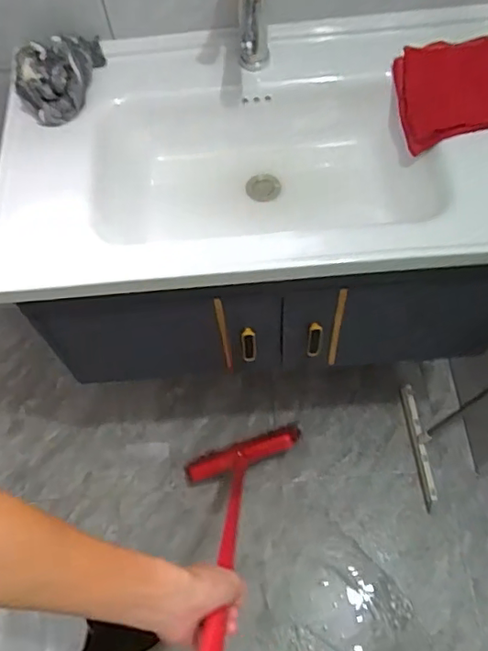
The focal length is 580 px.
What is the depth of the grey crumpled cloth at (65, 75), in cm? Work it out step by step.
Edges: (13, 63), (106, 63)
True span ≈ 14.8 cm
Apparent span = 106 − 13 = 93 px
Depth = focal length × true span ÷ apparent span = 580 × 14.8 ÷ 93 = 92.3 cm
